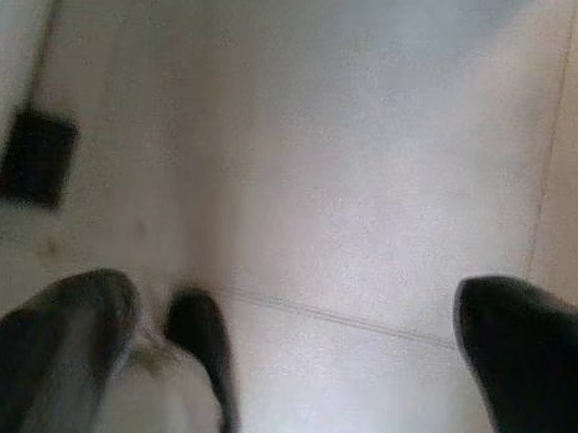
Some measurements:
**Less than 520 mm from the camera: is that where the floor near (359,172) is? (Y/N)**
N

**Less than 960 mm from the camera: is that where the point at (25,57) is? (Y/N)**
Y

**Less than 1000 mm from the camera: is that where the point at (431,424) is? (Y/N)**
Y

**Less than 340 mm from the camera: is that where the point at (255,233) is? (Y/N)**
N

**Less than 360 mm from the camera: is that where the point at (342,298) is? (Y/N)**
N

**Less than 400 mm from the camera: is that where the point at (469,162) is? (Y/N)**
N

